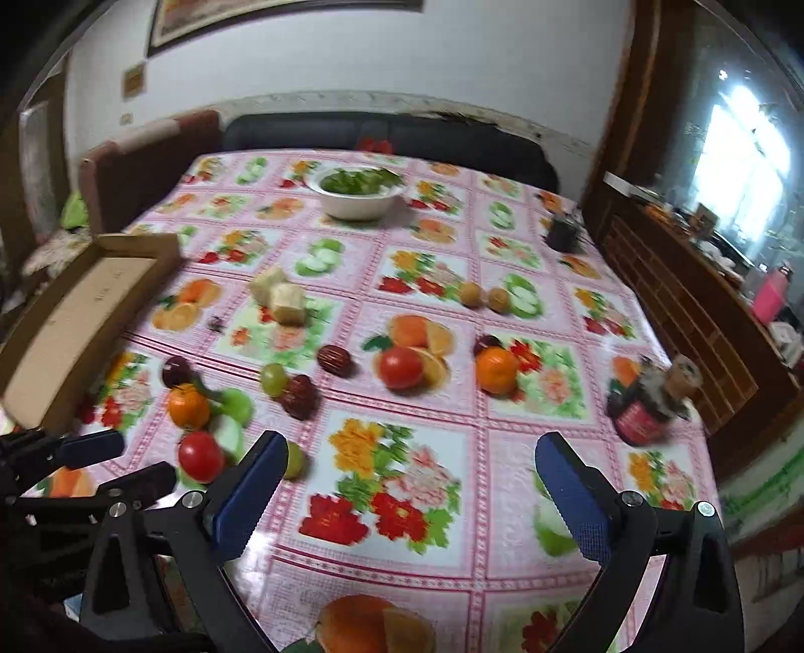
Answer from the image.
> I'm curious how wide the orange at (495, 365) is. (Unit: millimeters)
Close to 33 mm.
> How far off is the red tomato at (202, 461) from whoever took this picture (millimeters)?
146 mm or so.
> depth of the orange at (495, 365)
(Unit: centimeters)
Maybe 23.2 cm.
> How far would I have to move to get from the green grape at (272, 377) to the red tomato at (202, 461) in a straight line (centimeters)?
Looks like 8.1 cm.
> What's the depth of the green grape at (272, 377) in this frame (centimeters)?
The green grape at (272, 377) sits about 20.6 cm away.
